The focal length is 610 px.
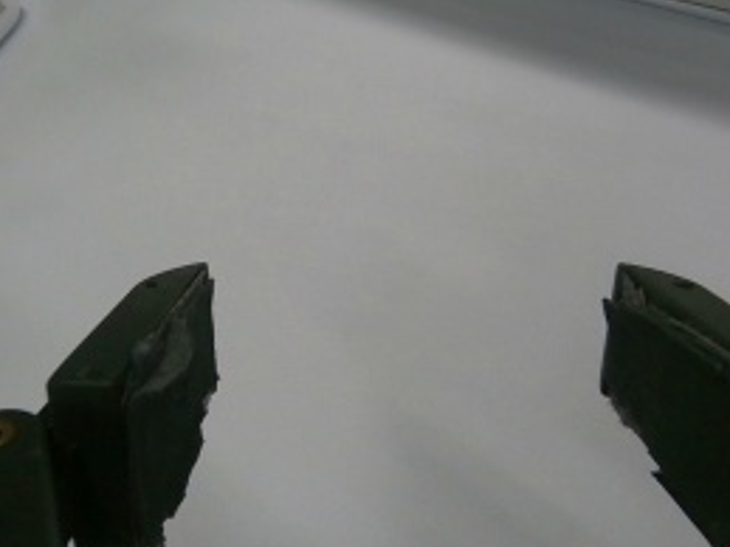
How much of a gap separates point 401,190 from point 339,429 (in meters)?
0.093

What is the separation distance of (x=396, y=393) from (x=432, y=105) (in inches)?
4.76

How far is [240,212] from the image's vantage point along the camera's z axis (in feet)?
0.818

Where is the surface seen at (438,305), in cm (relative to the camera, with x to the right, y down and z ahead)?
(2.4, 1.1, 20.6)

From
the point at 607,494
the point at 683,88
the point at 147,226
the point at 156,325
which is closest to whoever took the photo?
the point at 156,325

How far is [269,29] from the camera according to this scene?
0.304 meters

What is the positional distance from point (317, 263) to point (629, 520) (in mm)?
129

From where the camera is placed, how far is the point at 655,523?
6.25 inches

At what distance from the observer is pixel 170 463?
80mm

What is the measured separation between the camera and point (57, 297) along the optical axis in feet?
0.832

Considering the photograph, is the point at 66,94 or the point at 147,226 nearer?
the point at 147,226

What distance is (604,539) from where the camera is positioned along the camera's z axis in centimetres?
16.0

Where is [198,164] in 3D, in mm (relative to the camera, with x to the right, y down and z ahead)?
(-74, -48, 269)

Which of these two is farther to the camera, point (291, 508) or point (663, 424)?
point (291, 508)

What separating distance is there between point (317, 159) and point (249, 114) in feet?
0.158

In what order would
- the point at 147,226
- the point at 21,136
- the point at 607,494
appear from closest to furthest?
the point at 607,494
the point at 147,226
the point at 21,136

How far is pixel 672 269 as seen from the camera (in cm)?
19.0

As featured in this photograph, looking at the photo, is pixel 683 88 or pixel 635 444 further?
pixel 683 88

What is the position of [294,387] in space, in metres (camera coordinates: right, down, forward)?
(-0.024, 0.038, 0.205)

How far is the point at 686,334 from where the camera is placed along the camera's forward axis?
0.258ft

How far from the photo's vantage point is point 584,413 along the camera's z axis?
177 mm

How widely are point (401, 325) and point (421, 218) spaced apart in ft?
0.140

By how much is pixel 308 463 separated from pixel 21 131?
247 mm
